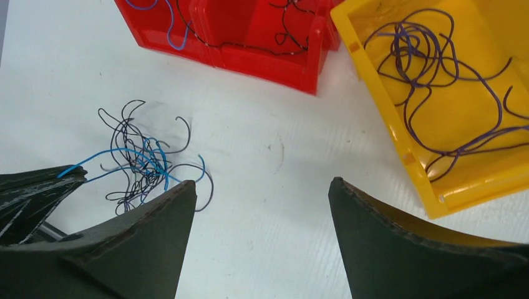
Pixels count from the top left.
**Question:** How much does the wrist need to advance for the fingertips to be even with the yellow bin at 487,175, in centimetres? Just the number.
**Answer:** 2.5

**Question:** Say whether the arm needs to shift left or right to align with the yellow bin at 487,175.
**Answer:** right

